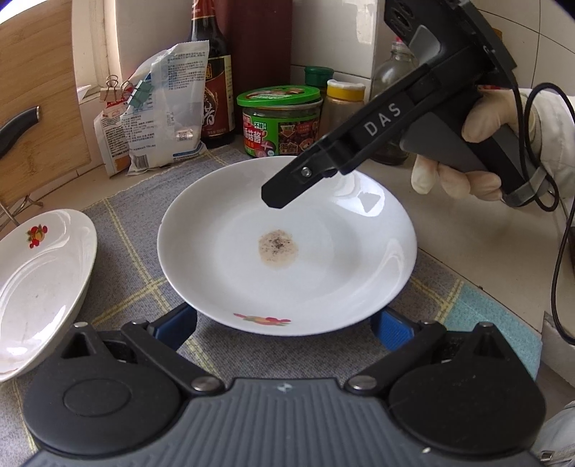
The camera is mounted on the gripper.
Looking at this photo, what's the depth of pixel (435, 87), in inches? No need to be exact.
About 4 inches.
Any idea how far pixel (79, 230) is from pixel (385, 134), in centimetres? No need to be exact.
Roughly 24 centimetres.
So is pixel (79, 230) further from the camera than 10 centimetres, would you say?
yes
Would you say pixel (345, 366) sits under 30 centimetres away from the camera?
yes
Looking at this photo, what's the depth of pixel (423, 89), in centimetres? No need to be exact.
Roughly 10 centimetres from the viewpoint.
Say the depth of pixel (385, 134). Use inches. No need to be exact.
About 4 inches.
